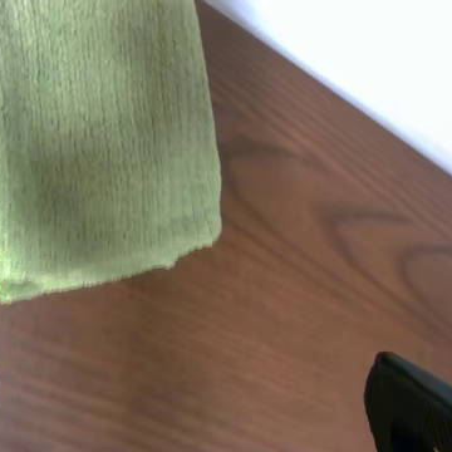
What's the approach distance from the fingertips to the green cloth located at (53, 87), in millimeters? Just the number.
118

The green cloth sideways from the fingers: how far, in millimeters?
left 54

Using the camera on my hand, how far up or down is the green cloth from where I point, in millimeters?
up 48

